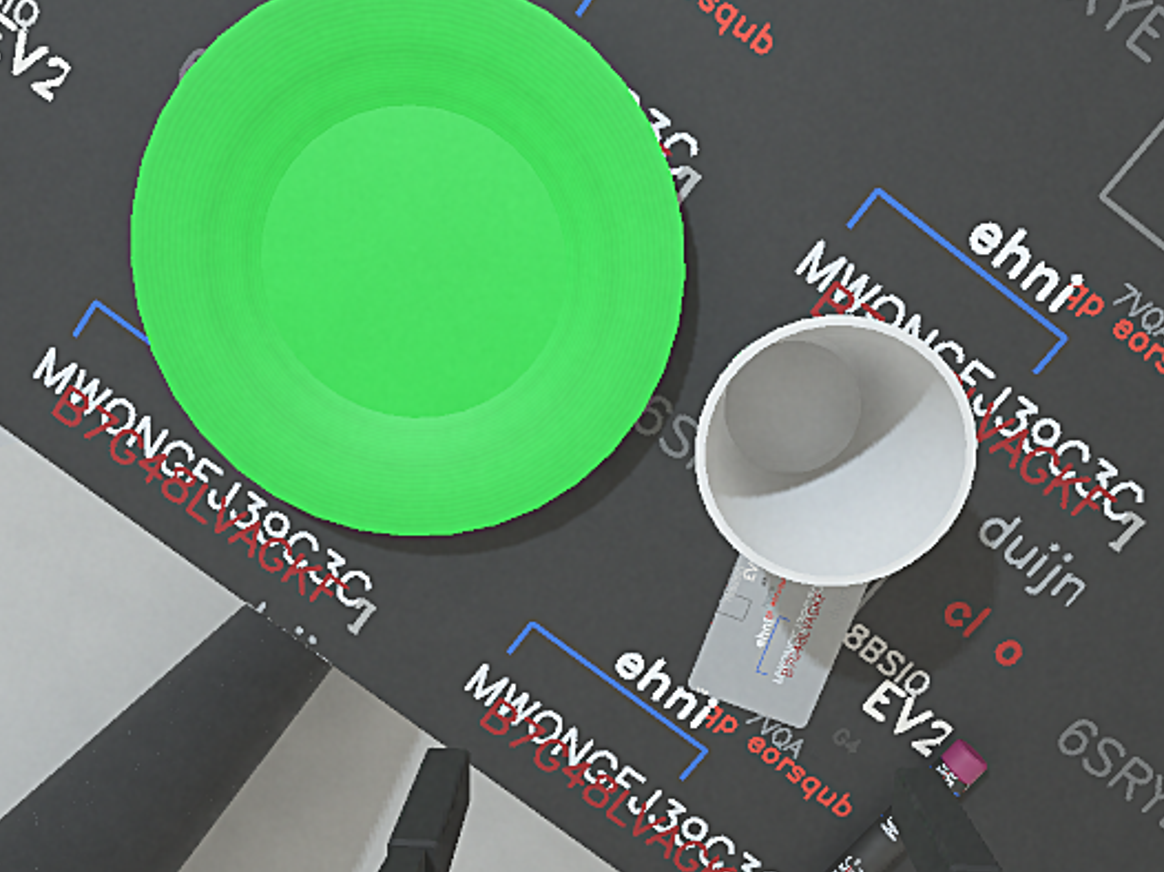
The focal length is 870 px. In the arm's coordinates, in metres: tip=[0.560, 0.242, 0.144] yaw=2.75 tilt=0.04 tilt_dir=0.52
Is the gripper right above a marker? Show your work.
Marker: pixel (881, 842)
Where the gripper would land: (659, 436)
Offset right in the image: about 0.100 m
Offset up in the image: about -0.168 m
Image right, in the arm's axes = (cos(yaw), sin(yaw)) = (cos(2.75), sin(2.75)) = (-0.924, 0.382)
Image up, in the arm's axes = (-sin(yaw), cos(yaw)) = (-0.382, -0.924)
Move = offset right * image right + offset up * image up = 0.100 * (-0.924, 0.382) + (-0.168) * (-0.382, -0.924) = (-0.028, 0.193) m
Target = tip + move = (0.560, 0.242) + (-0.028, 0.193) = (0.532, 0.435) m
Distance to move = sqrt((-0.028)^2 + 0.193^2) = 0.195 m
Lined up (within 0.02 m)? 0.195 >= 0.02, so no
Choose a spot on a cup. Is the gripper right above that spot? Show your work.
Cup: pixel (835, 450)
Where the gripper would land: (659, 436)
Offset right in the image: about 0.070 m
Offset up in the image: about -0.002 m
Image right, in the arm's axes = (cos(yaw), sin(yaw)) = (cos(2.75), sin(2.75)) = (-0.924, 0.382)
Image up, in the arm's axes = (-sin(yaw), cos(yaw)) = (-0.382, -0.924)
Move = offset right * image right + offset up * image up = 0.070 * (-0.924, 0.382) + (-0.002) * (-0.382, -0.924) = (-0.064, 0.029) m
Target = tip + move = (0.560, 0.242) + (-0.064, 0.029) = (0.496, 0.271) m
Distance to move = sqrt((-0.064)^2 + 0.029^2) = 0.070 m
Lined up (within 0.02 m)? 0.070 >= 0.02, so no
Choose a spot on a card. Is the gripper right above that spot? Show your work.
Card: pixel (773, 642)
Where the gripper would land: (659, 436)
Offset right in the image: about 0.051 m
Offset up in the image: about -0.087 m
Image right, in the arm's axes = (cos(yaw), sin(yaw)) = (cos(2.75), sin(2.75)) = (-0.924, 0.382)
Image up, in the arm's axes = (-sin(yaw), cos(yaw)) = (-0.382, -0.924)
Move = offset right * image right + offset up * image up = 0.051 * (-0.924, 0.382) + (-0.087) * (-0.382, -0.924) = (-0.014, 0.100) m
Target = tip + move = (0.560, 0.242) + (-0.014, 0.100) = (0.546, 0.342) m
Distance to move = sqrt((-0.014)^2 + 0.100^2) = 0.101 m
Lined up (within 0.02 m)? 0.101 >= 0.02, so no
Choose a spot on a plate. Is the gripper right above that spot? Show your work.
Plate: pixel (408, 251)
Where the gripper would land: (659, 436)
Offset right in the image: about -0.104 m
Offset up in the image: about 0.073 m
Image right, in the arm's axes = (cos(yaw), sin(yaw)) = (cos(2.75), sin(2.75)) = (-0.924, 0.382)
Image up, in the arm's axes = (-sin(yaw), cos(yaw)) = (-0.382, -0.924)
Move = offset right * image right + offset up * image up = -0.104 * (-0.924, 0.382) + 0.073 * (-0.382, -0.924) = (0.068, -0.107) m
Target = tip + move = (0.560, 0.242) + (0.068, -0.107) = (0.628, 0.135) m
Distance to move = sqrt(0.068^2 + (-0.107)^2) = 0.127 m
Lined up (within 0.02 m)? 0.127 >= 0.02, so no
